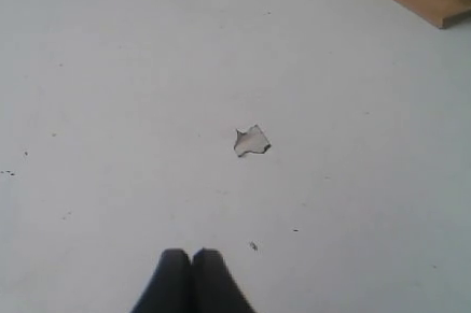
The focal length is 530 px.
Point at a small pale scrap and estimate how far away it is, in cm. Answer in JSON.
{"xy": [251, 141], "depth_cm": 30.6}
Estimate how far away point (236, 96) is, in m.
0.333
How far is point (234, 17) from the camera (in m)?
0.389
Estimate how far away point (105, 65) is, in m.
0.365
